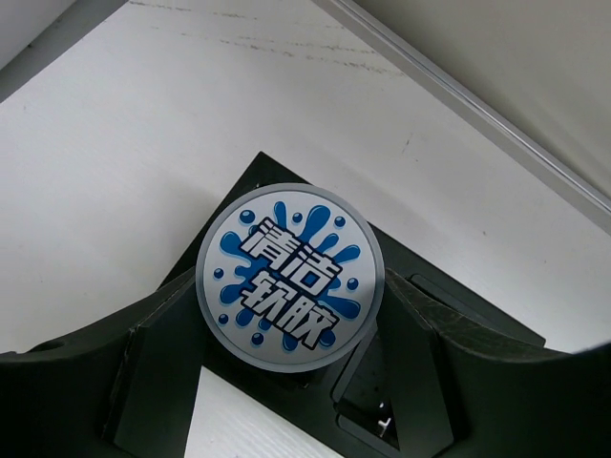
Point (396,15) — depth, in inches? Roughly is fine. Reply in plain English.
Point (396,15) lies at roughly 17 inches from the camera.
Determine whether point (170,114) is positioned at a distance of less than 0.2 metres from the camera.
no
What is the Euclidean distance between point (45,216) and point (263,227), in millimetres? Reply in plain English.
The vector from point (45,216) to point (263,227) has a length of 266 millimetres.
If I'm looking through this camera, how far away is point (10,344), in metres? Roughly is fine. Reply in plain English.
Point (10,344) lies at roughly 0.27 metres from the camera.
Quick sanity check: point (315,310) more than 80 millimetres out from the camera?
yes
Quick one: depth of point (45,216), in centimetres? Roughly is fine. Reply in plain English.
The distance between the lens and point (45,216) is 30 centimetres.
